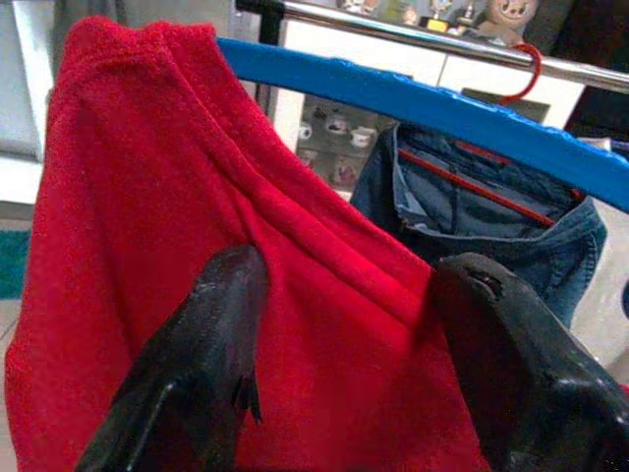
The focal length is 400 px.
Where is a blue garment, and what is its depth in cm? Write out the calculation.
Position in the image: (435, 216)
Endpoints: (367, 163), (595, 268)
Size in the image = √((595 - 367)² + (268 - 163)²) = 251 px
Physical size ≈ 34.1 cm
Distance from the camera = focal length × physical size / size in the image = 400 × 34.1 / 251 = 54.3 cm
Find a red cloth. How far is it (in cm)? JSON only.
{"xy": [169, 171], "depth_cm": 9.5}
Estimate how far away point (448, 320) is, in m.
0.090
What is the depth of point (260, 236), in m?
0.097
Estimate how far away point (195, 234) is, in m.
0.099
